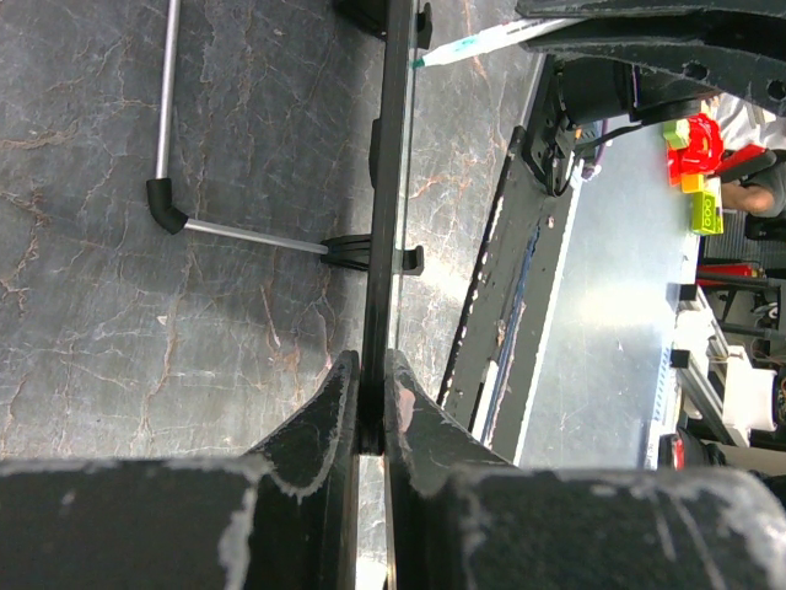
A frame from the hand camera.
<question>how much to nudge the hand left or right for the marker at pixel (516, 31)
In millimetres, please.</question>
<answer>67 millimetres to the right, roughly.</answer>
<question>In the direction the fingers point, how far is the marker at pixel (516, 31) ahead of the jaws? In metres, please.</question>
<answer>0.17 metres forward.</answer>
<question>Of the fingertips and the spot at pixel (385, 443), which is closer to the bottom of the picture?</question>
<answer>The spot at pixel (385, 443) is nearer the bottom of the picture than the fingertips.</answer>
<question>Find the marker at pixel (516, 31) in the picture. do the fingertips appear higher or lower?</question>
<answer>In the picture, the fingertips appear lower than the marker at pixel (516, 31).</answer>
